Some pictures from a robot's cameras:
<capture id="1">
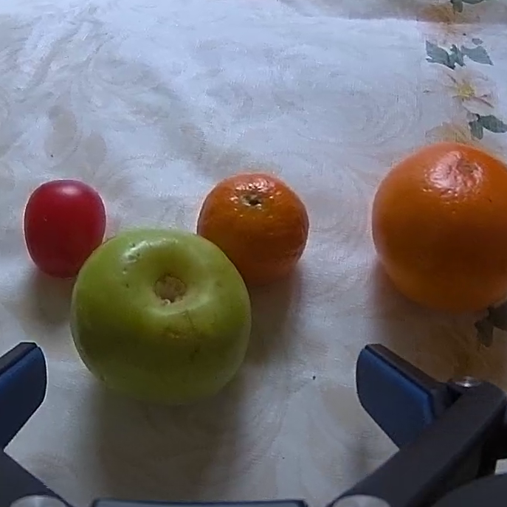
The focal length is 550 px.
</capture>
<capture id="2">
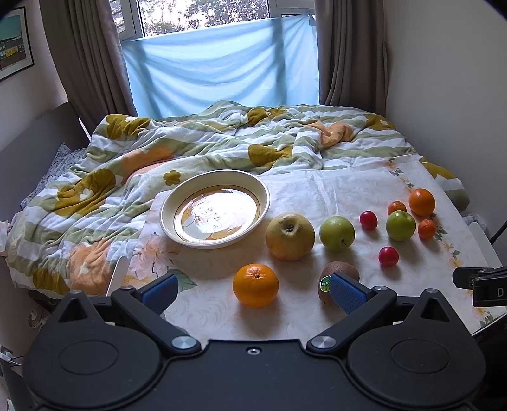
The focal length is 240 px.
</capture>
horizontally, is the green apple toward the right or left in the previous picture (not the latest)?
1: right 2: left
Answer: 2
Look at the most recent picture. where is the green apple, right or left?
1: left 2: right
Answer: 2
